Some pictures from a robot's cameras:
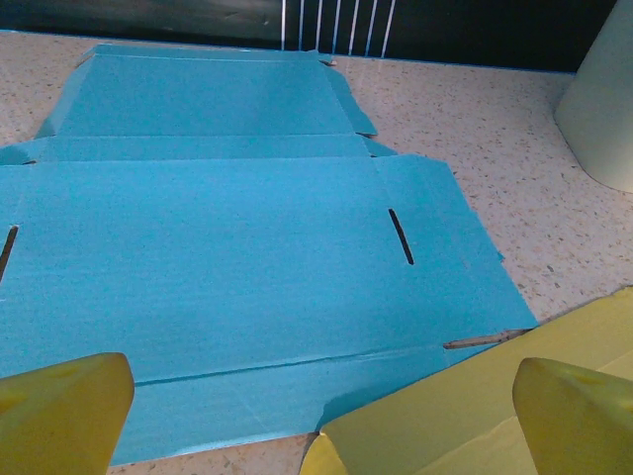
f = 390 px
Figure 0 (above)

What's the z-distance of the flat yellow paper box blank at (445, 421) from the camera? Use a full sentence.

The flat yellow paper box blank at (445, 421) appears at a camera distance of 15.8 centimetres.

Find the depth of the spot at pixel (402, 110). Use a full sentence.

In camera coordinates, the spot at pixel (402, 110) has a depth of 33.2 centimetres.

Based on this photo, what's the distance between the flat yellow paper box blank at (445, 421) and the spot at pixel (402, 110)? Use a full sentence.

Between the flat yellow paper box blank at (445, 421) and the spot at pixel (402, 110), the distance is 25.5 centimetres.

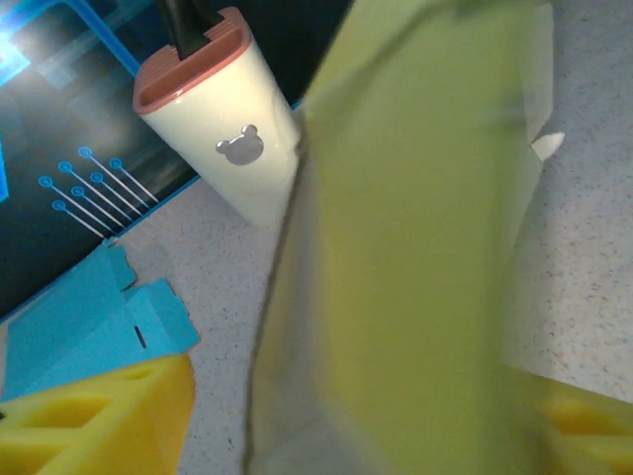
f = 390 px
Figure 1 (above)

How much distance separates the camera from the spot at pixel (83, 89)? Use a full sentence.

Along the camera's viewing axis, the spot at pixel (83, 89) is 51.7 centimetres out.

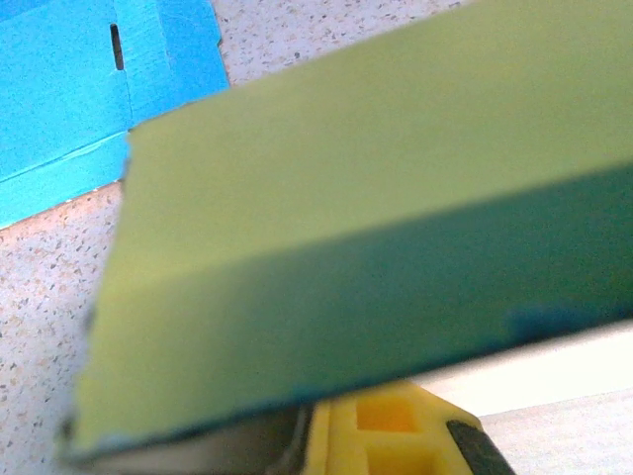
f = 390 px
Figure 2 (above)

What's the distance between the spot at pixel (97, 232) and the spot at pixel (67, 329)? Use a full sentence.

The distance of the spot at pixel (97, 232) from the spot at pixel (67, 329) is about 5.0 centimetres.

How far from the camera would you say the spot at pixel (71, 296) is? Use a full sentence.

In this image, the depth of the spot at pixel (71, 296) is roughly 18.8 centimetres.

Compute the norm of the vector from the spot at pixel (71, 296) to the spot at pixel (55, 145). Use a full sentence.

From the spot at pixel (71, 296) to the spot at pixel (55, 145) it is 8.8 centimetres.

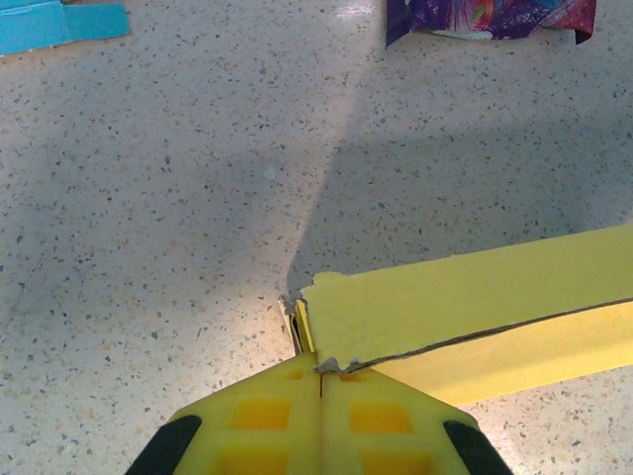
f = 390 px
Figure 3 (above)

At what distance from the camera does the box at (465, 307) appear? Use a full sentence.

The box at (465, 307) lies at roughly 9.1 centimetres from the camera.

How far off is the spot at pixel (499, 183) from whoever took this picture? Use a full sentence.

From the viewpoint of this photo, the spot at pixel (499, 183) is 25.5 centimetres away.

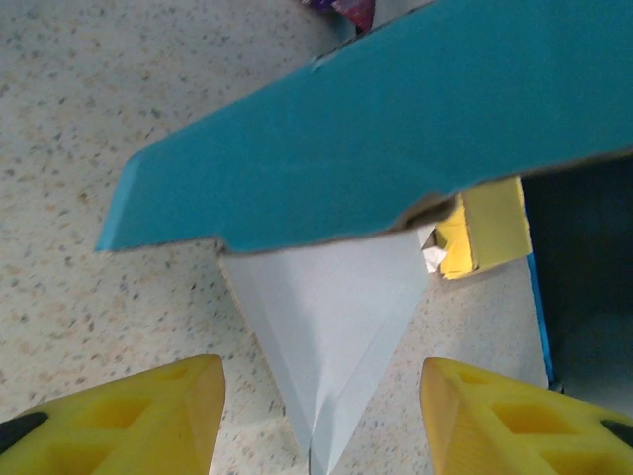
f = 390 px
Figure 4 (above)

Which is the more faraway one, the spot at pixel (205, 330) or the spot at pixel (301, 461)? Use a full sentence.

In terms of distance to the camera, between the spot at pixel (205, 330) and the spot at pixel (301, 461) the larger belongs to the spot at pixel (301, 461).

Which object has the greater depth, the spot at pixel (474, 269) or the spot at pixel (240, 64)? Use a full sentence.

For the spot at pixel (474, 269) versus the spot at pixel (240, 64), the deeper object is the spot at pixel (474, 269).

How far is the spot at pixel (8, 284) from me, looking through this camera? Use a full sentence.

Along the camera's viewing axis, the spot at pixel (8, 284) is 12.5 centimetres out.

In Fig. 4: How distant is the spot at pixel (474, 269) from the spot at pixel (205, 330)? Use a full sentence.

The estimated distance from the spot at pixel (474, 269) to the spot at pixel (205, 330) is 26.3 centimetres.

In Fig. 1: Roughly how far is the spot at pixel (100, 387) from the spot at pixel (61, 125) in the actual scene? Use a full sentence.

The distance from the spot at pixel (100, 387) to the spot at pixel (61, 125) is 58.6 centimetres.

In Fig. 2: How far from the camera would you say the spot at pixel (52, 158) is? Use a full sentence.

The range from the camera to the spot at pixel (52, 158) is 21.1 centimetres.

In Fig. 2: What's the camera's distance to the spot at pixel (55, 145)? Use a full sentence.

The spot at pixel (55, 145) sits 21.4 centimetres from the camera.

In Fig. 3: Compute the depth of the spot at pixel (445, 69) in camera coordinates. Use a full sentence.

The spot at pixel (445, 69) appears at a camera distance of 26.6 centimetres.

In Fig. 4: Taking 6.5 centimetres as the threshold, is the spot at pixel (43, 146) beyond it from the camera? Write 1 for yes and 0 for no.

1

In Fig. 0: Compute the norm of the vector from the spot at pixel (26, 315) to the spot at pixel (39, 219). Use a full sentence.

A straight line from the spot at pixel (26, 315) to the spot at pixel (39, 219) would be 5.6 centimetres long.

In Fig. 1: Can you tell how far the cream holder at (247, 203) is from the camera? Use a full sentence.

As far as I can tell, the cream holder at (247, 203) is 45.9 centimetres from the camera.

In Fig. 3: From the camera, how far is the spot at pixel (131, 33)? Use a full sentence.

The z-distance from the camera to the spot at pixel (131, 33) is 25.0 centimetres.

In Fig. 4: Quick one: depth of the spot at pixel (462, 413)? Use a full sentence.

The z-distance from the camera to the spot at pixel (462, 413) is 6.8 centimetres.

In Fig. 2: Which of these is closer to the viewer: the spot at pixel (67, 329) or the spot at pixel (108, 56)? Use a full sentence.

Looking at the spot at pixel (67, 329) and the spot at pixel (108, 56), the camera sits closer to the spot at pixel (67, 329).

